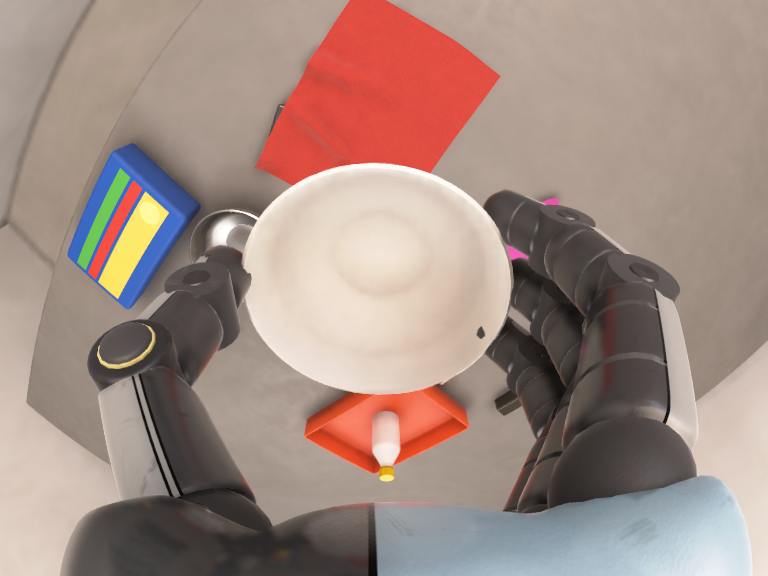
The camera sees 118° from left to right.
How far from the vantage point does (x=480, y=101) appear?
0.443 m

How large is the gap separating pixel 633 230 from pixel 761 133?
0.391 m

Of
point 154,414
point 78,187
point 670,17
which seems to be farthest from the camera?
point 78,187

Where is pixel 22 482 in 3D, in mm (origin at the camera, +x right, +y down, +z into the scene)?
(-1445, 778, 843)

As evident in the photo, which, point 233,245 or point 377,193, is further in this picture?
point 233,245

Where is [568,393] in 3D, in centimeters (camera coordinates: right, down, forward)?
(5.4, 3.1, 9.7)

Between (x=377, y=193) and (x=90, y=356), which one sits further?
(x=377, y=193)

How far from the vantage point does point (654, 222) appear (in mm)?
533

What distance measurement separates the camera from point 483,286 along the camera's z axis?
6.75 inches

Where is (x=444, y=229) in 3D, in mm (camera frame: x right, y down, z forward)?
(29, -28, 175)

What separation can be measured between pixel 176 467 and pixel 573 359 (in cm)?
11.4

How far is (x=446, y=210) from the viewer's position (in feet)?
0.543

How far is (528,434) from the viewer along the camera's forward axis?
837 mm

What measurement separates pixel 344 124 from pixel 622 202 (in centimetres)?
45.3

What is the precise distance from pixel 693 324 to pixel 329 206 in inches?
35.72

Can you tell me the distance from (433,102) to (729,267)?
74.5 centimetres

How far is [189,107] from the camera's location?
0.435m

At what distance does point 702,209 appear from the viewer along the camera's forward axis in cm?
51.5

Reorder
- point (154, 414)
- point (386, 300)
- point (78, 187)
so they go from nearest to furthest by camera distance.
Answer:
point (154, 414)
point (386, 300)
point (78, 187)

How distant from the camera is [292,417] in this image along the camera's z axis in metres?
0.779

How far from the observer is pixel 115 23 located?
93.4 cm

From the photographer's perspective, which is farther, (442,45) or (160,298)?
(442,45)

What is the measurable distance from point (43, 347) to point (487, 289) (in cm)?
108.5
